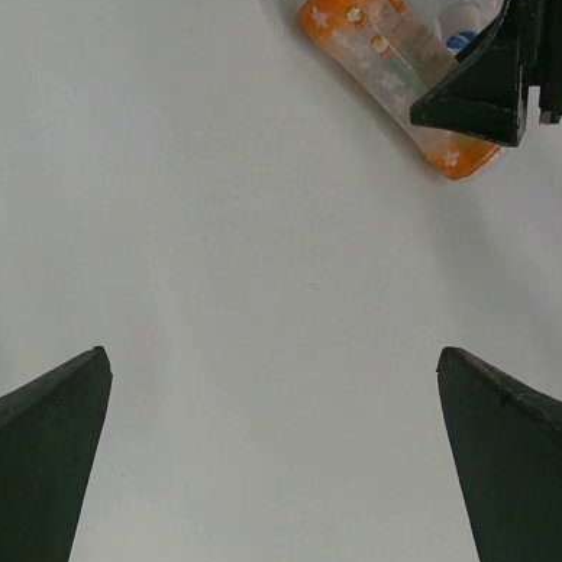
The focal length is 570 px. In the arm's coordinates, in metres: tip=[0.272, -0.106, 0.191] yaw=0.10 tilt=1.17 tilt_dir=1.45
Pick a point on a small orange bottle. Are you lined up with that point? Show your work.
Small orange bottle: pixel (355, 15)
Where the gripper would land if it went straight down: (122, 397)
Offset right in the picture ≈ 0.128 m
Offset up in the picture ≈ 0.251 m
Picture right, in the arm's axes = (cos(yaw), sin(yaw)) = (cos(0.10), sin(0.10)) = (0.995, 0.100)
Picture up, in the arm's axes = (-sin(yaw), cos(yaw)) = (-0.100, 0.995)
Move = offset right · picture right + offset up · picture up = 0.128 · (0.995, 0.100) + 0.251 · (-0.100, 0.995) = (0.102, 0.263) m
Goal = tip + move = (0.272, -0.106) + (0.102, 0.263) = (0.374, 0.157) m
Length of the move = √(0.102² + 0.263²) = 0.282 m
Lined up (within 0.02 m)? 0.282 ≥ 0.02, so no
